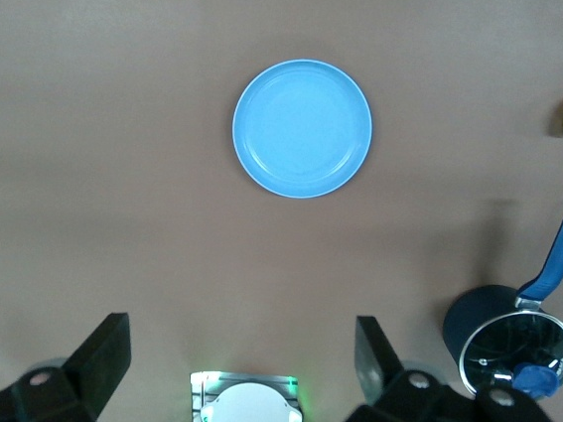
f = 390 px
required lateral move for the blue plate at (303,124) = right
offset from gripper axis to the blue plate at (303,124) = right by 60 millimeters / up by 101 millimeters
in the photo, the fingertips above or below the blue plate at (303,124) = below
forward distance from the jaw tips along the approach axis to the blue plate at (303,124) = 406 millimeters
